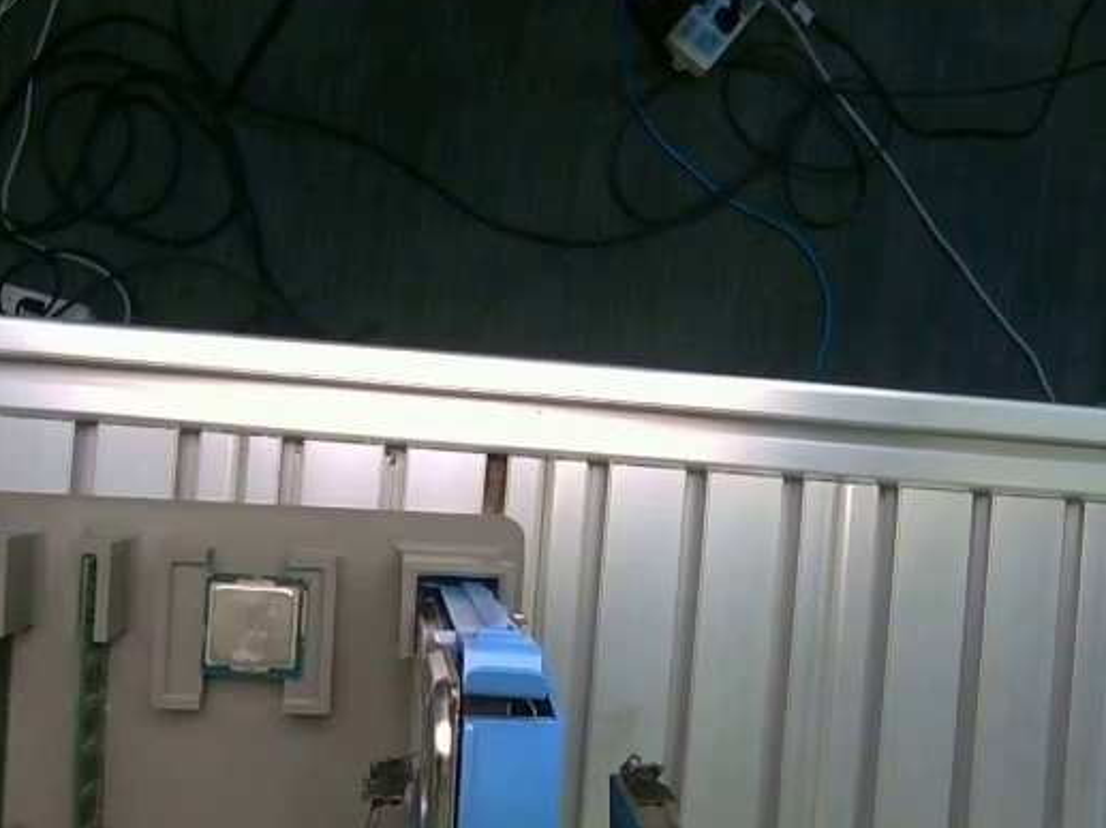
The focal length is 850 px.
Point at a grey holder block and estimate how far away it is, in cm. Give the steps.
Pixel: (306, 698)
Opposite edges: (308, 715), (313, 551)
Size in the image = sqrt((313 - 308)^2 + (715 - 551)^2) = 164 px
True size: about 5.9 cm
Distance from the camera = focal length * true size / size in the image = 850 * 5.9 / 164 = 30.6 cm
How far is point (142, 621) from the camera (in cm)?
31.0
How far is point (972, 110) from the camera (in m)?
1.168
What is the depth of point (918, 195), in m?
1.166
